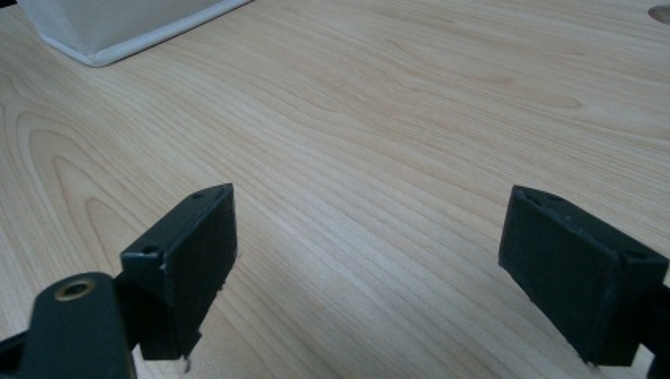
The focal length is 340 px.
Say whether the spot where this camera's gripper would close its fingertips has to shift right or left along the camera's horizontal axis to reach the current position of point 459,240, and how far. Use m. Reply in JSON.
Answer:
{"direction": "right", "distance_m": 0.043}

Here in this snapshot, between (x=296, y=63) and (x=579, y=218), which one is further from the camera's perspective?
(x=296, y=63)

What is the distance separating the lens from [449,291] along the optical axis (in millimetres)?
129

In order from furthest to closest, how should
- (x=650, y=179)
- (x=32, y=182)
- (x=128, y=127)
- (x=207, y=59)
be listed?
(x=207, y=59), (x=128, y=127), (x=32, y=182), (x=650, y=179)

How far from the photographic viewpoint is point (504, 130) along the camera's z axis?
18.9cm

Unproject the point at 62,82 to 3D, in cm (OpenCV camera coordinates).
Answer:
(-20.2, -7.9, 25.4)

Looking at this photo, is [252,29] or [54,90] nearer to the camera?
[54,90]

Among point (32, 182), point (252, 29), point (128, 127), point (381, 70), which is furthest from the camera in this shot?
point (252, 29)

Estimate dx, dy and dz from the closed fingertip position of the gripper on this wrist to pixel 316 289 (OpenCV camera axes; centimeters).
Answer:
(-1.6, 3.2, 2.0)

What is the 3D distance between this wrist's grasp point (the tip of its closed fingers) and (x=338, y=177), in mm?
61

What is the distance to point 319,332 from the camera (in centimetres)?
12.1

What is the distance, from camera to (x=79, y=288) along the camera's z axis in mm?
62

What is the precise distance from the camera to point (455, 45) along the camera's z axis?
0.844 ft

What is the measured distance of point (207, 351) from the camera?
0.391 ft

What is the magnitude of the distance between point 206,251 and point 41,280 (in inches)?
4.48

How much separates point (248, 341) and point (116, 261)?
72mm

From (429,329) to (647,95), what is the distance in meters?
0.202

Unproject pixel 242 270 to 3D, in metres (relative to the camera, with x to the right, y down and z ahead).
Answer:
(-0.037, 0.033, 0.140)

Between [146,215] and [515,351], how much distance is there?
6.40 inches

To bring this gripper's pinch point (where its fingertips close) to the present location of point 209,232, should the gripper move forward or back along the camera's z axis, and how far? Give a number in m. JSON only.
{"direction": "back", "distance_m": 0.032}

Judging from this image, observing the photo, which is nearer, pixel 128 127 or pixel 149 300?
pixel 149 300

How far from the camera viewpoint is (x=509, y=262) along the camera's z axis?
0.090 m

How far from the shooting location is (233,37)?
289mm

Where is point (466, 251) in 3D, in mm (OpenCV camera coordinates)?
(54, 26, 139)

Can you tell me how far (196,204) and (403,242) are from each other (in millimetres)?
89

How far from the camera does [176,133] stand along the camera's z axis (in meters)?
0.204

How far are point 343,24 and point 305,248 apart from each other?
223 mm
